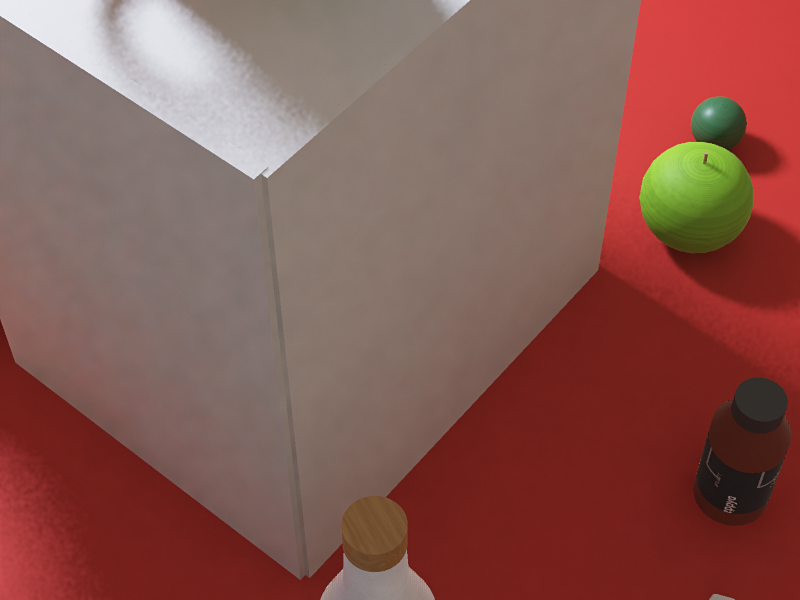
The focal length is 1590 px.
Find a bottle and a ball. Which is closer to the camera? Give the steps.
Bottle: pixel (743, 453), depth: about 91.7 cm
Ball: pixel (719, 122), depth: about 113.1 cm
Comparison: 91.7 < 113.1
Answer: bottle
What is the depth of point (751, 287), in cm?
108.7
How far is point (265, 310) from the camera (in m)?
0.739
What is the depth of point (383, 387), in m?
0.892
